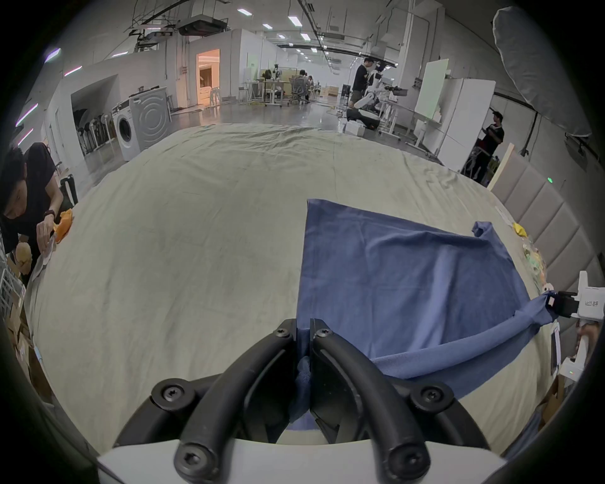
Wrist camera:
[request] What's the range from the camera to point (x=381, y=265)?
[reply] 24.9 cm.
[request] Does point (x=363, y=142) appear closer to the camera than point (x=403, y=114) in this picture?
[reply] yep
[request] closer to camera: point (x=161, y=219) or point (x=450, y=321)?
[reply] point (x=450, y=321)
[request] Straight-line distance, point (x=450, y=321) to point (x=403, y=114)?
[reply] Close to 545.4 cm.
[request] camera to point (x=260, y=232) distance pls
[reply] Looks like 26.7 cm.
[request] Estimate how far from the lens point (x=427, y=124) is.
[reply] 268.5 cm or so.
